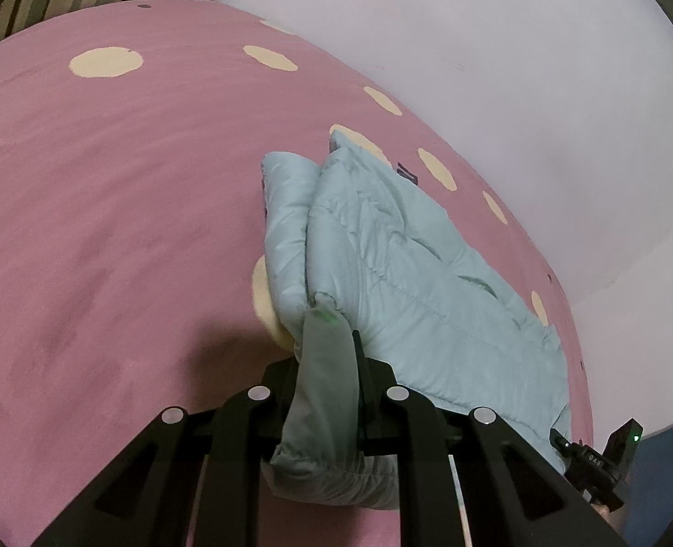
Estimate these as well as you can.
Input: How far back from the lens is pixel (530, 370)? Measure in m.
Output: Maybe 0.293 meters.
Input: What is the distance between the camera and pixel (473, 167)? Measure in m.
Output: The camera is 0.740 meters from pixel (473, 167).
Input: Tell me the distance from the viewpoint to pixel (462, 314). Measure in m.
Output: It's roughly 0.246 meters from the lens.
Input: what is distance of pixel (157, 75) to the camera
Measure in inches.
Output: About 7.8 inches.
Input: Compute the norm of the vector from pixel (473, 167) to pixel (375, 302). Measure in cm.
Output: approx 75.4 centimeters
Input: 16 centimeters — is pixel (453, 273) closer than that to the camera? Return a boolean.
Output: false
